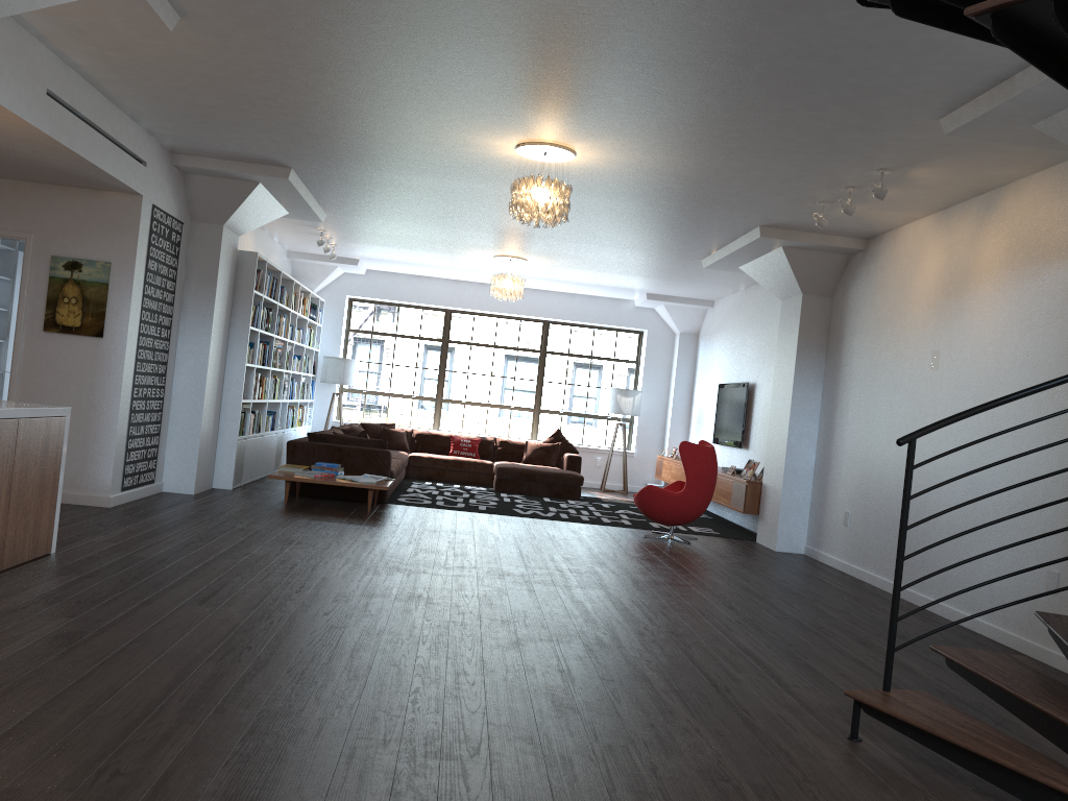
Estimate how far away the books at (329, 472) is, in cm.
927.7
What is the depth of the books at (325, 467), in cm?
928.1
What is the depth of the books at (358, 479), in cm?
889.1
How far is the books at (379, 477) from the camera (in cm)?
924.6
